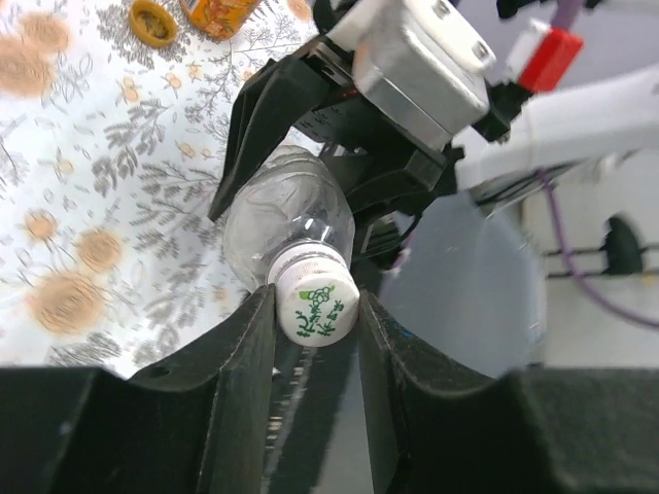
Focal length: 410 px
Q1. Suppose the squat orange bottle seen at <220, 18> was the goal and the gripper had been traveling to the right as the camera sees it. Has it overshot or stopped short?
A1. Overshot

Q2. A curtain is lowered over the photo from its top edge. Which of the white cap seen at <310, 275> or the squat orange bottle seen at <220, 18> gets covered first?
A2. The squat orange bottle

